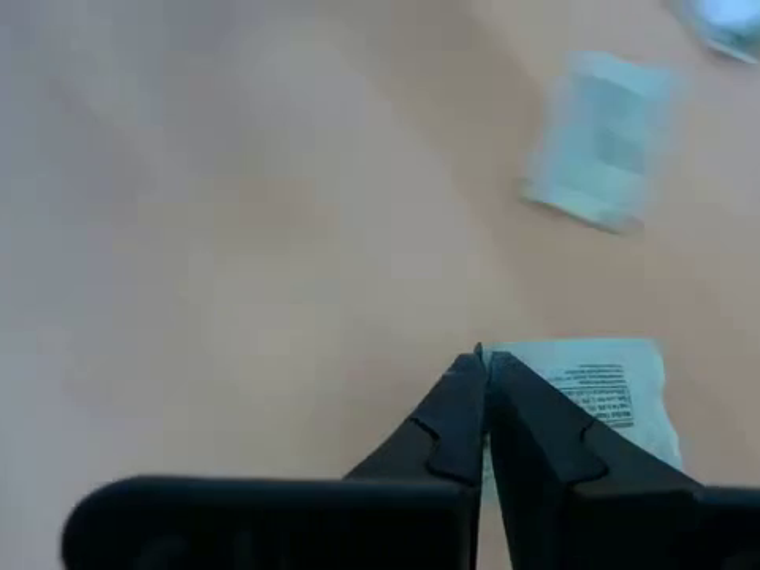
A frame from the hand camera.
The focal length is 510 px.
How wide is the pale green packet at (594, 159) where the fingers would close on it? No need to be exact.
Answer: 3cm.
